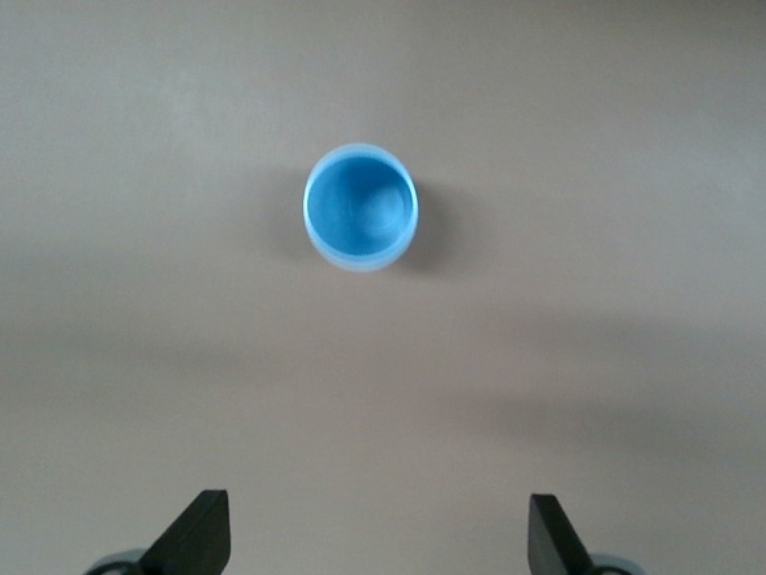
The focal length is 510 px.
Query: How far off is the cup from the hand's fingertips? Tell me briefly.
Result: 31.9 cm from the fingertips.
